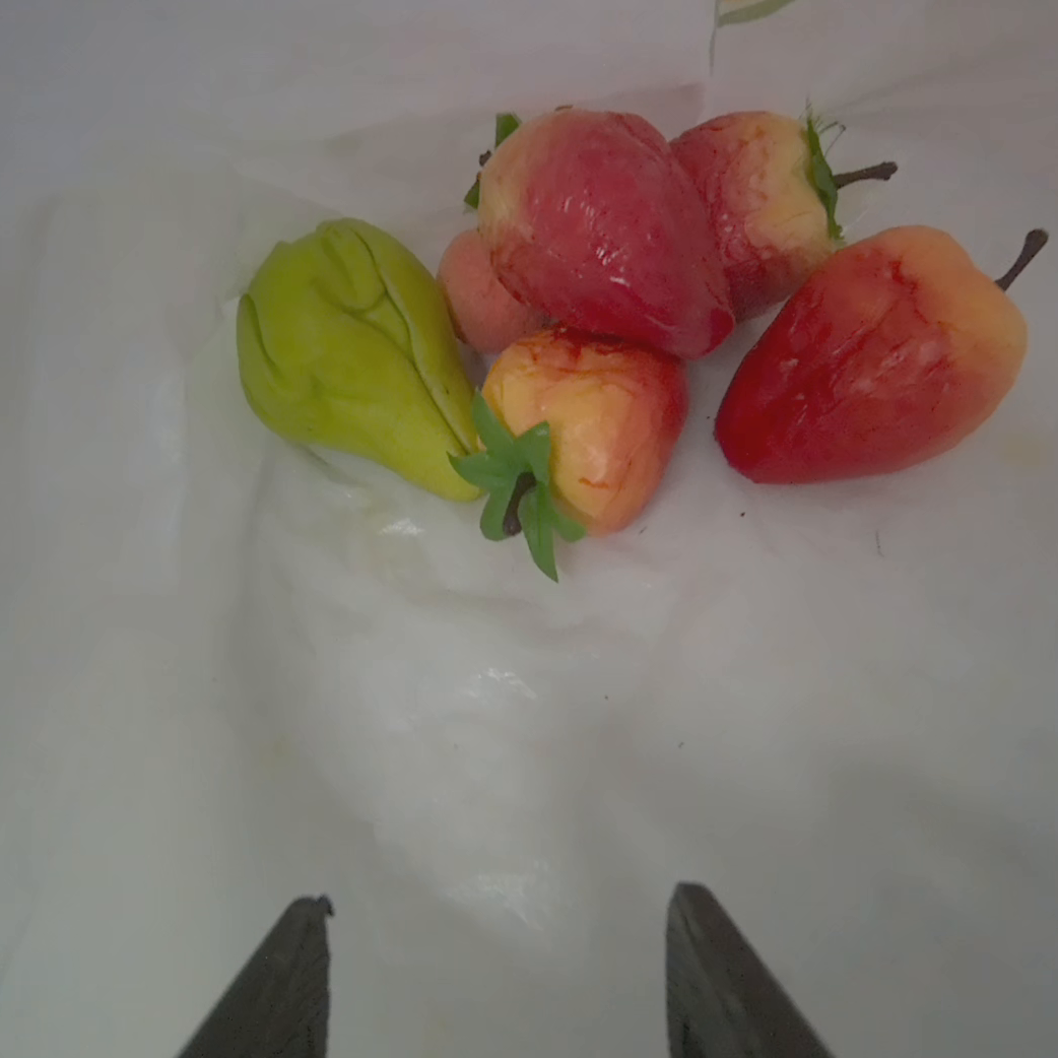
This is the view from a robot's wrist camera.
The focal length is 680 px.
[request] Is a leftward move in the image the correct choice for getting from the red fruit at 598,236 to the green pear at 347,346?
[reply] yes
[request] If the green pear at 347,346 gets towed away from the middle of the image, which side goes last, left or right?
[reply] right
